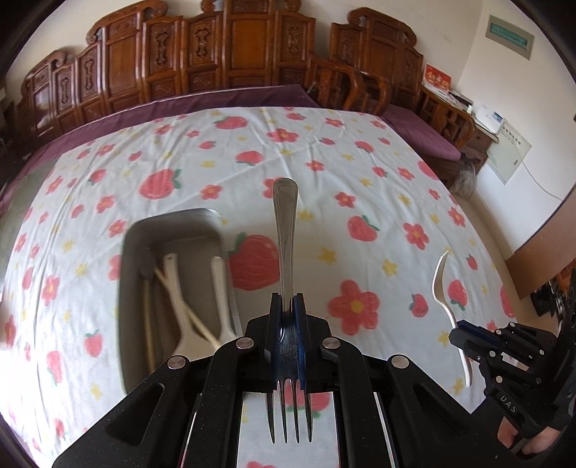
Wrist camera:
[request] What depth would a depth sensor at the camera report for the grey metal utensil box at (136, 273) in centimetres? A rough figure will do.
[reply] 22
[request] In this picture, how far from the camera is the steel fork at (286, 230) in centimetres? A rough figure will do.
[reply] 15
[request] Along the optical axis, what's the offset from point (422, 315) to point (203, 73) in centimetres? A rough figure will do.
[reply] 58
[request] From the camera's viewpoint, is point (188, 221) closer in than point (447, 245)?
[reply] Yep
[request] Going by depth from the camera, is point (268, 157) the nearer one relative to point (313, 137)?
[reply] Yep
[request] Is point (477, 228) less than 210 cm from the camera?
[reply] Yep
